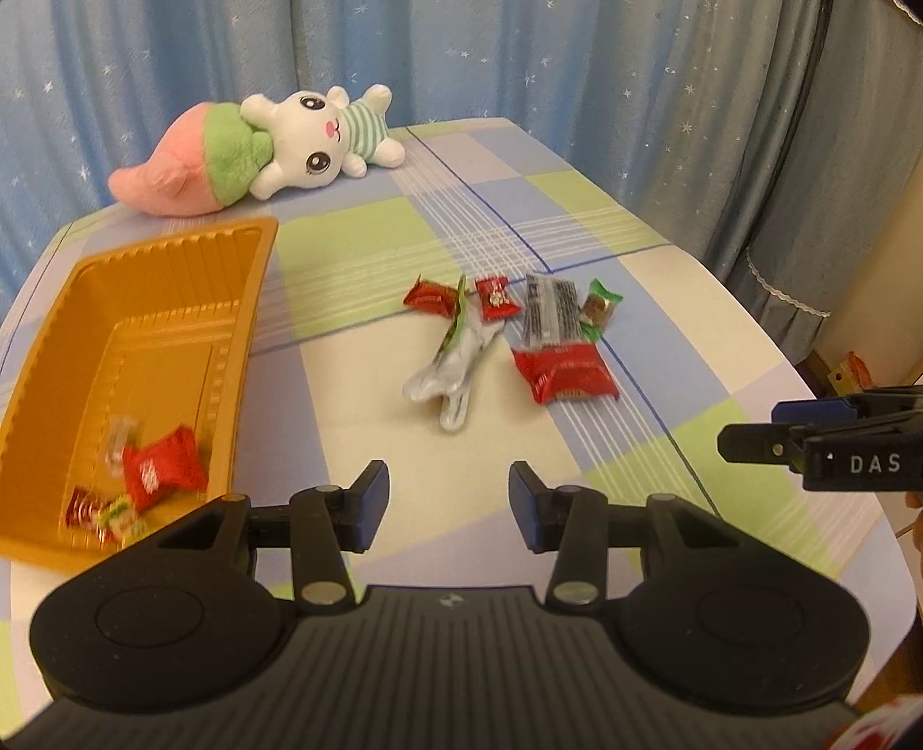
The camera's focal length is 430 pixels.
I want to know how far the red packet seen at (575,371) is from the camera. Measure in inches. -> approx. 10.3 in
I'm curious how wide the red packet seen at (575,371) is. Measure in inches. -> approx. 1.3 in
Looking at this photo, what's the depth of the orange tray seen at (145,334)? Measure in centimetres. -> approx. 30.6 cm
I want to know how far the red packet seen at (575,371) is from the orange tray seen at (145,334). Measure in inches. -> approx. 13.7 in
